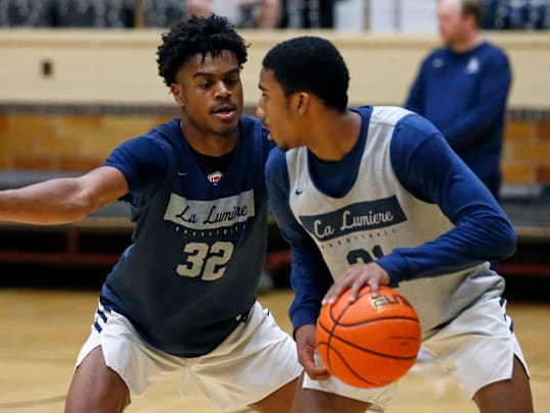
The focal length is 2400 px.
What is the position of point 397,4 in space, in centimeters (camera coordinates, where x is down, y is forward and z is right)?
(-169, 2016, 103)

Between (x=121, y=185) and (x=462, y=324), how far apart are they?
1.11m

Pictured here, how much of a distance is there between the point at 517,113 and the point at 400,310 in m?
13.2

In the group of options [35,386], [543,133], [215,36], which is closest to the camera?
[215,36]

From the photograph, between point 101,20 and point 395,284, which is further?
point 101,20

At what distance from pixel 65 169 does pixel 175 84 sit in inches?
528

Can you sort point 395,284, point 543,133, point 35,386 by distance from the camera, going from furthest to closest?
point 543,133
point 35,386
point 395,284

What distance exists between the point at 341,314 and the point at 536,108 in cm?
1318

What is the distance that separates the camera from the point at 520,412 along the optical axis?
6.69 metres

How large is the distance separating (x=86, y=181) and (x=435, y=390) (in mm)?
5180

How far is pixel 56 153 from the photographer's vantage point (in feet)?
69.8

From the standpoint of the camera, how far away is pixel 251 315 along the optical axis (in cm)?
824

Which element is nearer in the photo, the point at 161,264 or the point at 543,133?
the point at 161,264

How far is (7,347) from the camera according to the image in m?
14.4

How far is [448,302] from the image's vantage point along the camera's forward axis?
23.4ft

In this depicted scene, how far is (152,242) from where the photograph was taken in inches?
307

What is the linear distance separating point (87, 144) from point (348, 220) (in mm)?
14328

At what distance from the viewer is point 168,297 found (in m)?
7.87

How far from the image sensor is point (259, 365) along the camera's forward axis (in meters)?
8.07

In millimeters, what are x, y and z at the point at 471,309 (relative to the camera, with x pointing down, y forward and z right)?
(304, 7084, 579)

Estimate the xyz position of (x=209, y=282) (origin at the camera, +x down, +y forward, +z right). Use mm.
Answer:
(251, 7890, -216)

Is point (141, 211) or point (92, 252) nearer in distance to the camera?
point (141, 211)

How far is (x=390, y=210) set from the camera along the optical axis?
692cm
